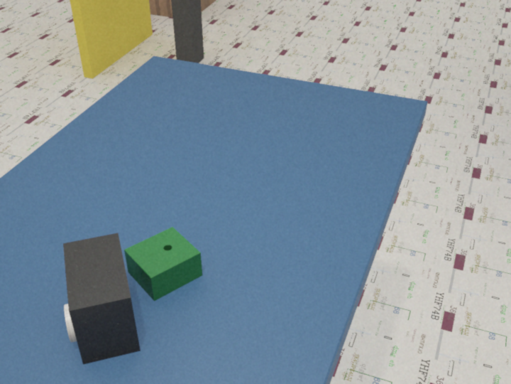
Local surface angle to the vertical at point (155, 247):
90 degrees
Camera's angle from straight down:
54 degrees
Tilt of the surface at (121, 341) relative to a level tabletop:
90 degrees
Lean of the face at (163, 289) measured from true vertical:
0 degrees
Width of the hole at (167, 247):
0.4 inches
